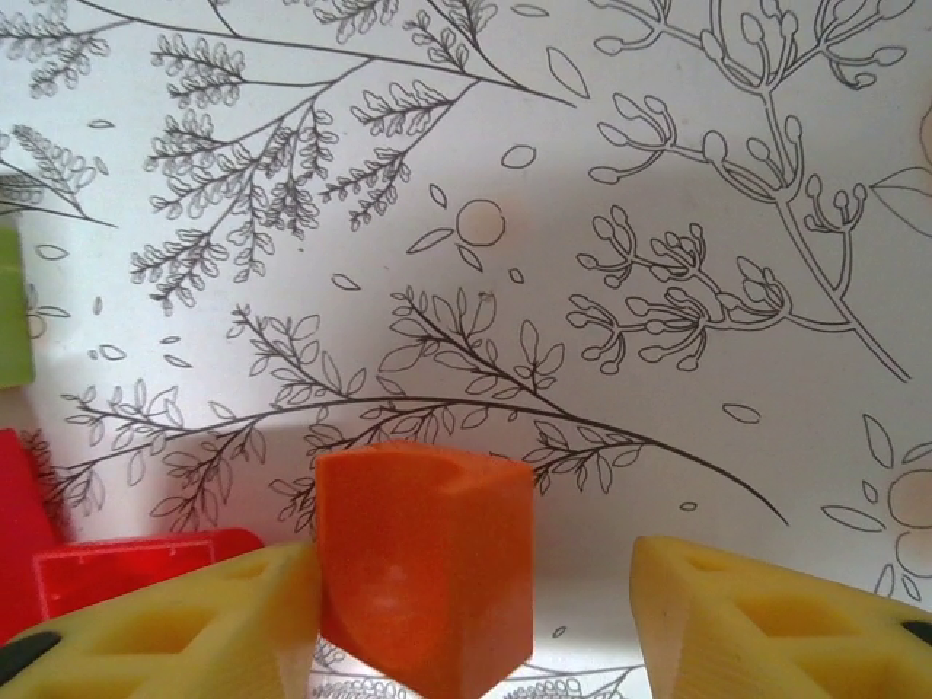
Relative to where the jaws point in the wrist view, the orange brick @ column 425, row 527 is 1.1 centimeters up.
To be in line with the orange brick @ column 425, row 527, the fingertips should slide 0.8 centimeters left.
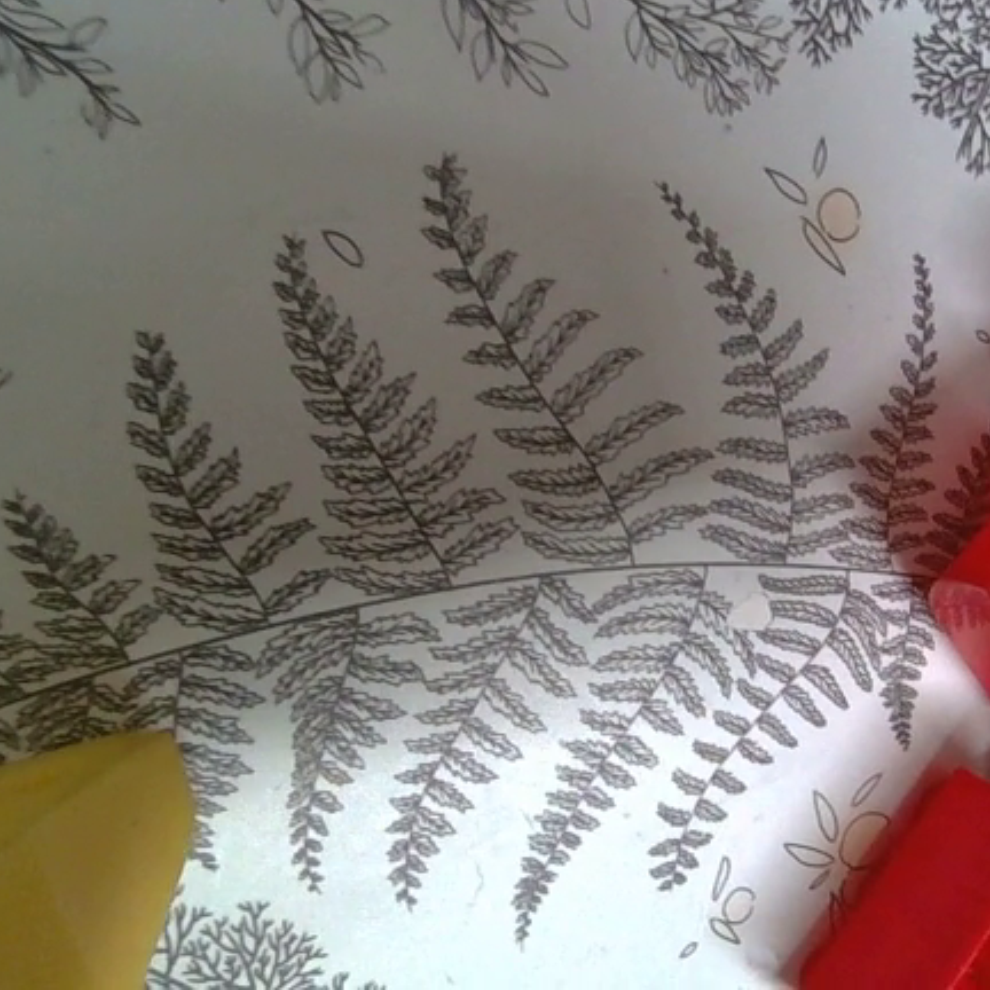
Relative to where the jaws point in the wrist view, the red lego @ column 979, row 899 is 4.5 centimeters down.
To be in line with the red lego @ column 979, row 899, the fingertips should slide 5.2 centimeters right.
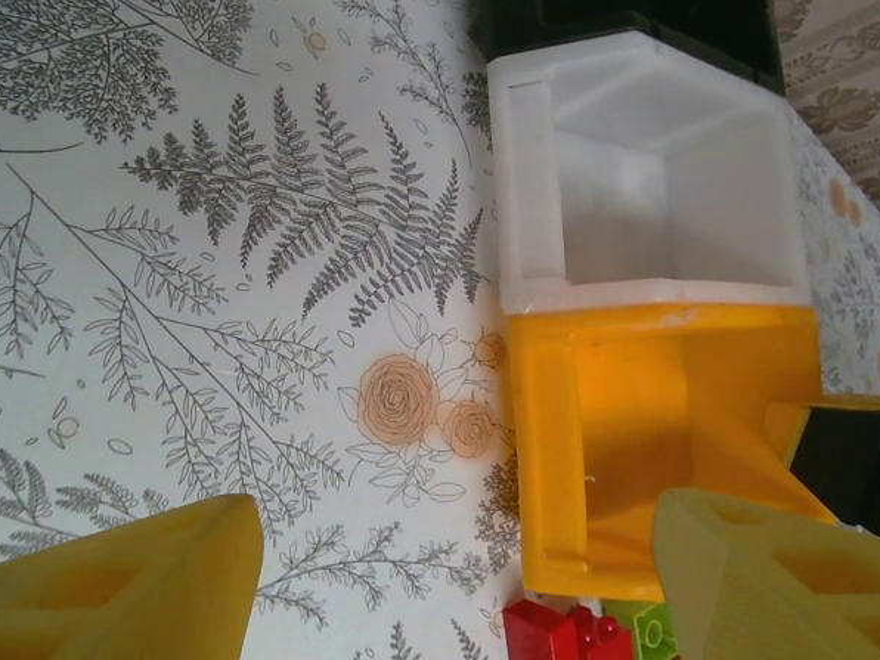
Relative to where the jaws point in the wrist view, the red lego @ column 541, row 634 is 16.5 centimeters down.
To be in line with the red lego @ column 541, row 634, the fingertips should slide 3.9 centimeters right.
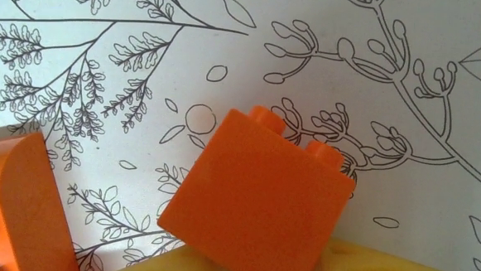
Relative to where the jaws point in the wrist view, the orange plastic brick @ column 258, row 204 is 2.7 centimeters up.
